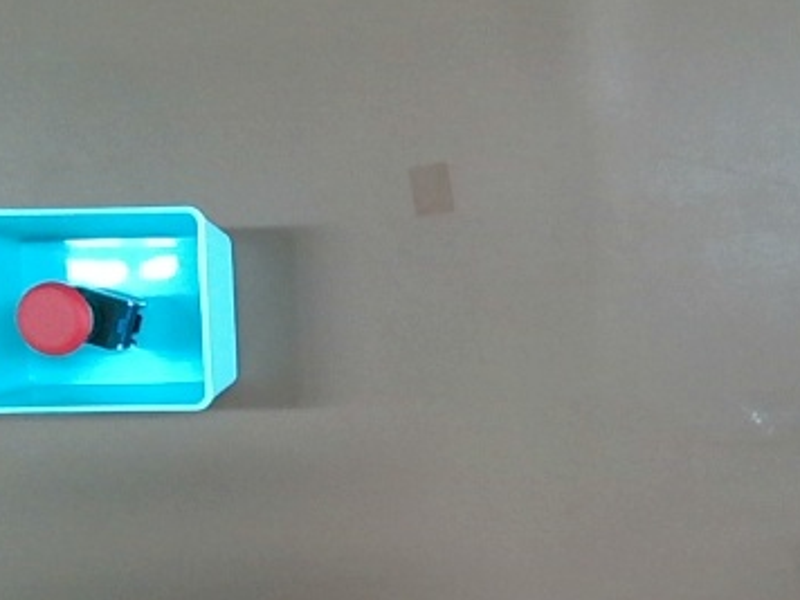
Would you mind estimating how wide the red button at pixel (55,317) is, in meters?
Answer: 0.039 meters
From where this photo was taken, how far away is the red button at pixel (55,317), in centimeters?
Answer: 45.4 centimeters
